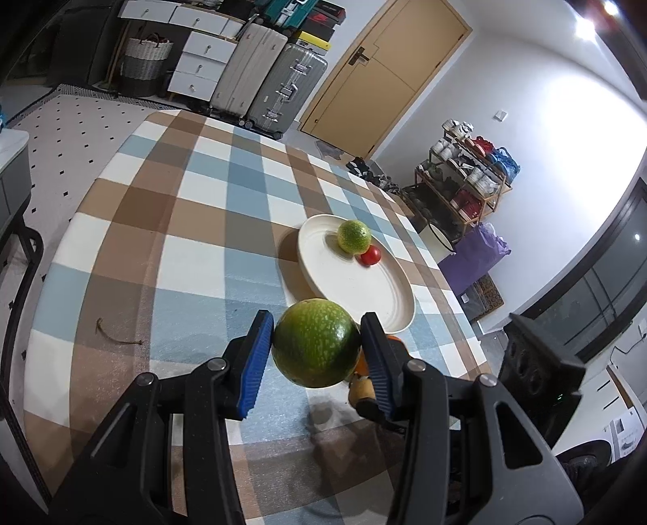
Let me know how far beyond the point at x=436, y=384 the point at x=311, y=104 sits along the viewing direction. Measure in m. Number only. 2.40
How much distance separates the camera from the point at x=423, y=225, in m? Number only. 1.91
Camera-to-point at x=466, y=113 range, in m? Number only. 2.00
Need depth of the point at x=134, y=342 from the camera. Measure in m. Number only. 0.16
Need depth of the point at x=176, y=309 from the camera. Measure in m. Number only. 0.21
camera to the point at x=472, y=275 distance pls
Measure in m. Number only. 1.59
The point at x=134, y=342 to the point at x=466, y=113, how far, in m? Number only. 3.00
